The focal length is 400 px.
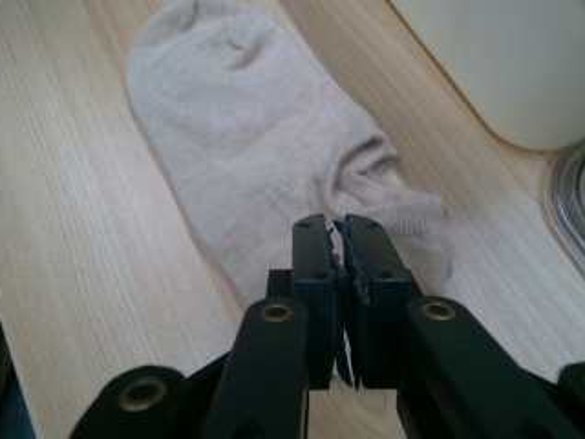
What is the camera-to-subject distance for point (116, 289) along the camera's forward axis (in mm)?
160

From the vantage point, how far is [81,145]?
0.589 ft

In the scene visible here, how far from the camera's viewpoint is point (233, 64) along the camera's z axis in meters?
0.19

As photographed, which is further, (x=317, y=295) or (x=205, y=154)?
(x=205, y=154)

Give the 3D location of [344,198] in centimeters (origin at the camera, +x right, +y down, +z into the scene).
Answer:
(2.1, -0.8, 16.0)

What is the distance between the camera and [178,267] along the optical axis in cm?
16.1

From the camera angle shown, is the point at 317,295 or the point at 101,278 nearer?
the point at 317,295

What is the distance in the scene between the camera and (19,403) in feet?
0.67

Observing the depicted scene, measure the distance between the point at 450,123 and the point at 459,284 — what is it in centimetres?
7.0

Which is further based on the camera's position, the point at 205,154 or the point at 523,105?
the point at 205,154

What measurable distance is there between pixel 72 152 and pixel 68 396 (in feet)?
0.33

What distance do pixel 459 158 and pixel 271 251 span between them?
88 millimetres

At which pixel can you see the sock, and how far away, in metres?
(262,156), 0.172 metres

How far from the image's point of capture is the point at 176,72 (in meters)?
0.19

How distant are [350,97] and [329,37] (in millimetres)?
34

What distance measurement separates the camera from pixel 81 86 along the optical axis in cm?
18.8

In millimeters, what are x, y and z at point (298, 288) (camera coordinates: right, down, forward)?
(1, 12, 67)

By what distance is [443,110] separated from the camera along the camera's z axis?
17.3cm
